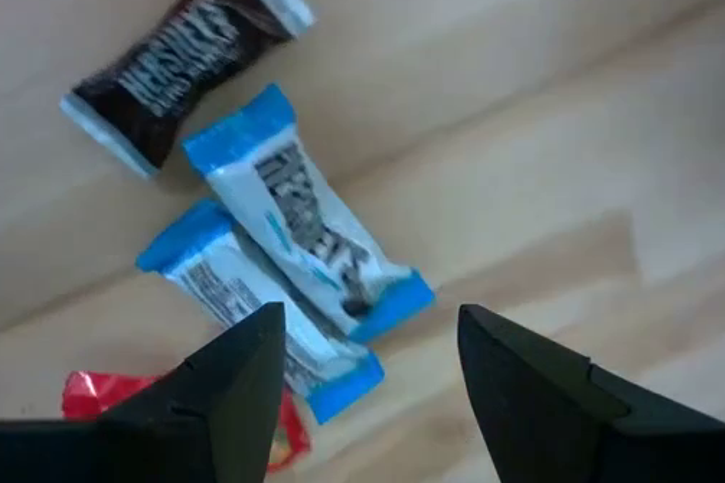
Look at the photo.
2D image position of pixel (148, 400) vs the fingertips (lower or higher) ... Lower.
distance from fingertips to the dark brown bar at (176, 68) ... 86mm.
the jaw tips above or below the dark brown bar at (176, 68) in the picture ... Below.
